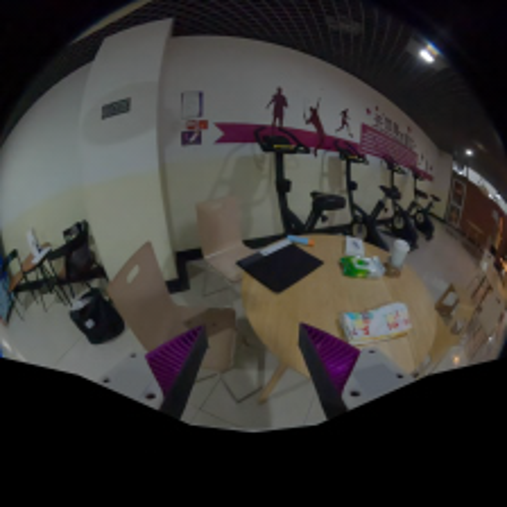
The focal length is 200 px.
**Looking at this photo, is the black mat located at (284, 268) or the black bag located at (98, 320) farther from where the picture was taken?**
black bag

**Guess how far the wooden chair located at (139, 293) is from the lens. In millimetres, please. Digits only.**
755

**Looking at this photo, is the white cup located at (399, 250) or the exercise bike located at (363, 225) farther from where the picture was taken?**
exercise bike

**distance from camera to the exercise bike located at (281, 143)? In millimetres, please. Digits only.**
1633

